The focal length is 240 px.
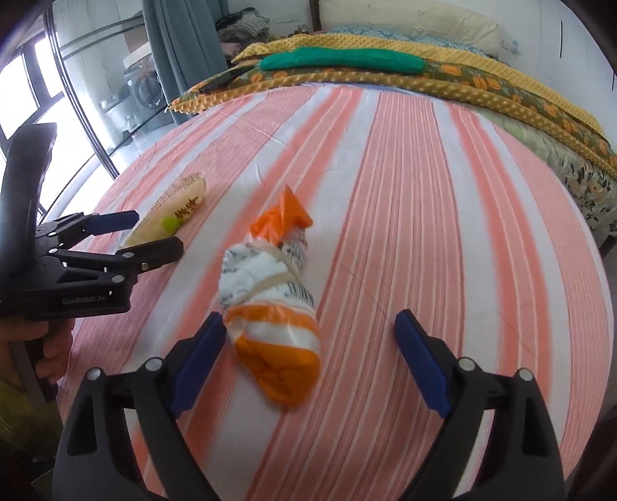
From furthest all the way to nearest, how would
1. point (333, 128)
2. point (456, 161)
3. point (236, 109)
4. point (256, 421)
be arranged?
1. point (236, 109)
2. point (333, 128)
3. point (456, 161)
4. point (256, 421)

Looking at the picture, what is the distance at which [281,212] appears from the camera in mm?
116

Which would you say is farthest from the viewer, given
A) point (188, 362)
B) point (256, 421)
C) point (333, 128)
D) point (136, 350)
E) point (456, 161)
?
point (333, 128)

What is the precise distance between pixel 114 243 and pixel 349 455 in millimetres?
266

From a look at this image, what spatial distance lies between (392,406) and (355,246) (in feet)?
0.318

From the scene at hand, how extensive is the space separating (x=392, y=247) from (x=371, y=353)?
6.9cm

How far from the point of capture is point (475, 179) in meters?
0.177

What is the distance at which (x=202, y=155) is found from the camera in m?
0.250

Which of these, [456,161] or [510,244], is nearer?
[510,244]

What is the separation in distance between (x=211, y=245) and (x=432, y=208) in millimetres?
167

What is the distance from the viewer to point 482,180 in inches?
6.88

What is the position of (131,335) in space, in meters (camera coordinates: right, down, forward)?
(-0.125, 0.058, 0.127)

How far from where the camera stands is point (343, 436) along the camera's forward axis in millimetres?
87

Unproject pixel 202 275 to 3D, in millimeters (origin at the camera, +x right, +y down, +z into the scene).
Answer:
(-72, 14, 150)

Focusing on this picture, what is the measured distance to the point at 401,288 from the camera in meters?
0.129

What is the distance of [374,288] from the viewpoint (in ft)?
0.429

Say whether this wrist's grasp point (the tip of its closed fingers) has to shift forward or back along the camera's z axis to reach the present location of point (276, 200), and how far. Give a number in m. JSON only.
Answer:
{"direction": "forward", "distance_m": 0.054}

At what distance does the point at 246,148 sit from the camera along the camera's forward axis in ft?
0.791

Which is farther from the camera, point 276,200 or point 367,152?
point 367,152

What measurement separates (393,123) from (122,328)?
1.138 feet

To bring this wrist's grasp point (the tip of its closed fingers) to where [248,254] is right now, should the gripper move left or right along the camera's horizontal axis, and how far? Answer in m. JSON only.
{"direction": "left", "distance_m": 0.030}

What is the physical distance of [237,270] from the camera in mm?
111

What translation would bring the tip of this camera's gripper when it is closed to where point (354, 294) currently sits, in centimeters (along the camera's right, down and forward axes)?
(2.5, -1.4, 0.1)

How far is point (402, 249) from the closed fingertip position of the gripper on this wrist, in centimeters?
7.3

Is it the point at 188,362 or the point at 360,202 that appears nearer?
the point at 188,362

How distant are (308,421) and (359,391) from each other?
0.094 ft

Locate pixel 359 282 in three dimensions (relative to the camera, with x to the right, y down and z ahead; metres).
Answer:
(0.030, 0.016, 0.135)
